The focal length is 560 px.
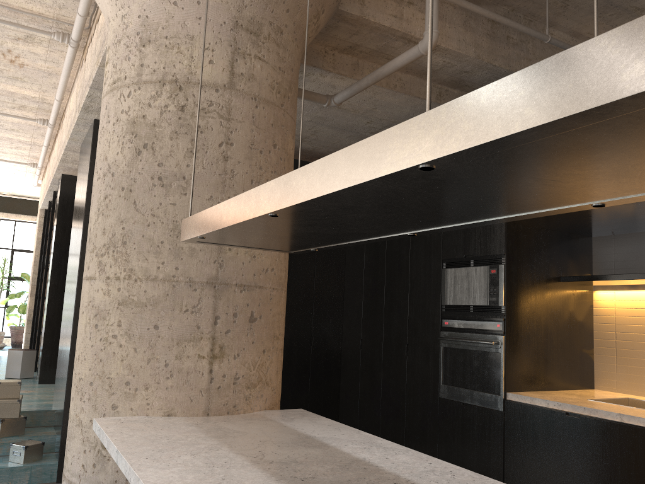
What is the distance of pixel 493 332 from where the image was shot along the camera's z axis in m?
4.08

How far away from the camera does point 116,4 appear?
2.88m

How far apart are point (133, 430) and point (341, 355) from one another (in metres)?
3.81

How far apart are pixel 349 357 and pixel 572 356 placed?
2184mm

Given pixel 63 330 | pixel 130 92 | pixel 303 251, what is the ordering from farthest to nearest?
1. pixel 63 330
2. pixel 130 92
3. pixel 303 251

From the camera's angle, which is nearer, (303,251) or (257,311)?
(303,251)

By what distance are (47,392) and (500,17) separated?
18.8ft

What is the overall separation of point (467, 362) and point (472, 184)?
11.3ft

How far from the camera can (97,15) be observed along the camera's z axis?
4.08 m

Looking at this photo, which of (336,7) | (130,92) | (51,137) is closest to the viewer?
(130,92)

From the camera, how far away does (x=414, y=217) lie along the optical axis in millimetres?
1503

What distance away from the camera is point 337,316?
588cm

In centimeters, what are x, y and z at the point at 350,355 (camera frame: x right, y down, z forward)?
(29, 116, 570)

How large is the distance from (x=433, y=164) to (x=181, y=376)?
1895 mm

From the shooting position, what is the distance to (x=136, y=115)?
2.69 metres

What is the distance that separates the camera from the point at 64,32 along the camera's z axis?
15.3ft

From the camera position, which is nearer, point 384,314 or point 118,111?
point 118,111

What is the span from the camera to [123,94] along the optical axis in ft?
9.04

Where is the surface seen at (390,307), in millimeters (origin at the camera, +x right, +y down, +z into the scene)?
(636, 607, 5199)

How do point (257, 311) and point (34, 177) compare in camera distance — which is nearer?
point (257, 311)

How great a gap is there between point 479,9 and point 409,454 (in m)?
2.75

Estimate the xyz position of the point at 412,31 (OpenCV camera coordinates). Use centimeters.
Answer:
(61, -141, 375)

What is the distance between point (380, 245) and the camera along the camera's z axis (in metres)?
5.45
